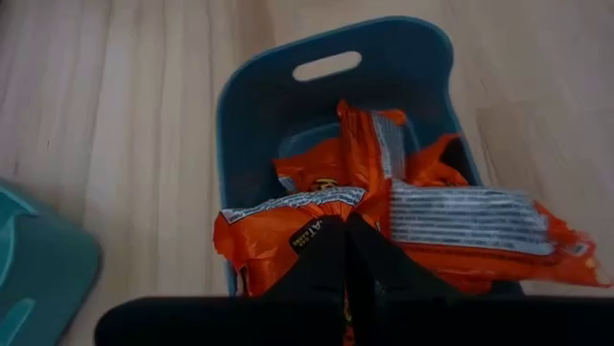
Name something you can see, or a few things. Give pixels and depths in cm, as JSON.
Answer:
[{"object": "orange wrapper", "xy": [278, 226], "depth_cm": 11.1}, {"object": "dark blue bin", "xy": [259, 106], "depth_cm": 15.9}]

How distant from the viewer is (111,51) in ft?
0.817

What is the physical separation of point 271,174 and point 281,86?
4.9cm

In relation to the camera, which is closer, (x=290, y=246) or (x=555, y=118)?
(x=290, y=246)

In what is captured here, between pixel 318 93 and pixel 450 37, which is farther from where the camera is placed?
pixel 450 37

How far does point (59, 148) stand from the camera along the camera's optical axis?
0.754 feet

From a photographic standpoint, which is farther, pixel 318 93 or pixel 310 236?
pixel 318 93

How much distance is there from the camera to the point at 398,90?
0.551 ft

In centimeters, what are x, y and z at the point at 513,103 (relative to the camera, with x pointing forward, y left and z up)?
(17.1, -11.3, 4.0)

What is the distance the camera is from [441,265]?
11.2cm

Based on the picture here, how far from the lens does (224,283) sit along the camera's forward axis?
0.570ft

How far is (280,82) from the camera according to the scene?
0.155 meters

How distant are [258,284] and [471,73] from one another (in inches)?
6.54

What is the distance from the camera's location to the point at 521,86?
17.3cm

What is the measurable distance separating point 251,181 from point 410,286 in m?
0.110

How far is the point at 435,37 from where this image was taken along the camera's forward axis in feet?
0.434

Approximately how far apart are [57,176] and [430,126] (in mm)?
253

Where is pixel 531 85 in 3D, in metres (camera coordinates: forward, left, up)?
(0.172, -0.124, 0.051)
